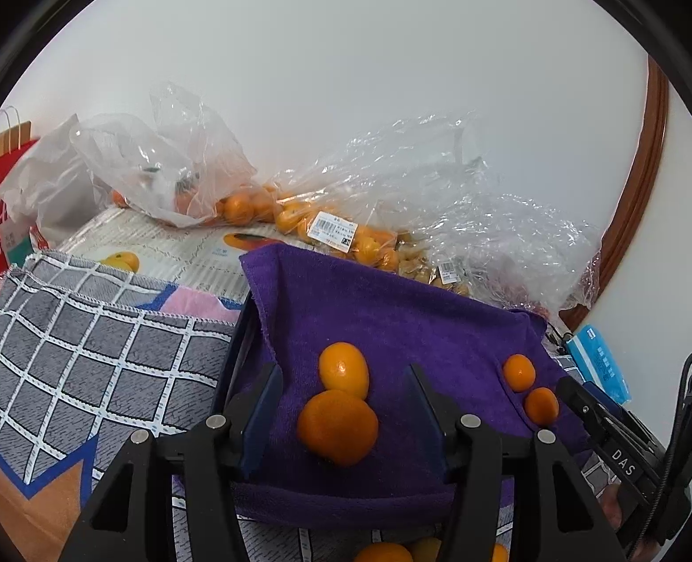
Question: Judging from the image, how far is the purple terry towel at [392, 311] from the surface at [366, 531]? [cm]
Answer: 19.9

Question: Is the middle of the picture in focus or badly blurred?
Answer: In focus

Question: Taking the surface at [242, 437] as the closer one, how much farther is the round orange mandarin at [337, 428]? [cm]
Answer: 5.6

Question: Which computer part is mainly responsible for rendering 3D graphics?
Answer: The GPU

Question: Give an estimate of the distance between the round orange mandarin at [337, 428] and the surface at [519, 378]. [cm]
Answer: 20.7

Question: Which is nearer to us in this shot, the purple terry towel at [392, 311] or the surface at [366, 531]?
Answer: surface at [366, 531]

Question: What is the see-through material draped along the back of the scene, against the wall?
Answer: Clear plastic bags

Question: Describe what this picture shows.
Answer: A black gripper reaches toward a tray lined with purple cloth that holds several orange fruits, with a patterned quilt and plastic bags of more fruit around it.

